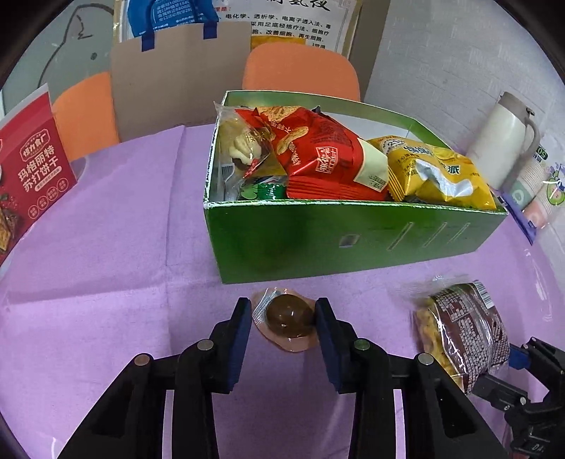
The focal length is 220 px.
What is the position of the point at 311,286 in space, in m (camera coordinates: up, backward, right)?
(-0.025, -0.143, 0.018)

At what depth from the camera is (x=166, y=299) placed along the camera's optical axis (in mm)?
124

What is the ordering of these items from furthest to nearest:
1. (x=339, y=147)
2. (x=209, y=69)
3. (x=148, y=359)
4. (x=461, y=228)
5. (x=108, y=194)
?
1. (x=209, y=69)
2. (x=108, y=194)
3. (x=461, y=228)
4. (x=339, y=147)
5. (x=148, y=359)

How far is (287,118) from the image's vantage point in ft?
0.40

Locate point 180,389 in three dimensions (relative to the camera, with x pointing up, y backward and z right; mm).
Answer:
(-45, -52, -32)

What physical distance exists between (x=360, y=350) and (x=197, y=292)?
10.3cm

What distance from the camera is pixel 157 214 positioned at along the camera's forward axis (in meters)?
0.16

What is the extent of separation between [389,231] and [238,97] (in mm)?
221

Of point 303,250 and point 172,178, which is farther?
point 172,178

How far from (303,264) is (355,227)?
0.132ft

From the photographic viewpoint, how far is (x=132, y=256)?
0.14m

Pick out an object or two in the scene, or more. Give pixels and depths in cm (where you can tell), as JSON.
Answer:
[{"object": "red box", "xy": [27, 184]}, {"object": "yellow bag", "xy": [436, 175], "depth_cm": 11.7}]

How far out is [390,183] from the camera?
0.13m

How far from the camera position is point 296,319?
0.384ft

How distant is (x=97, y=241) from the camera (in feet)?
0.46

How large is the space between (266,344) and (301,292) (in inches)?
1.63

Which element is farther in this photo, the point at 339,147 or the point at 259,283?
the point at 259,283

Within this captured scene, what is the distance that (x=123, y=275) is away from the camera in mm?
127
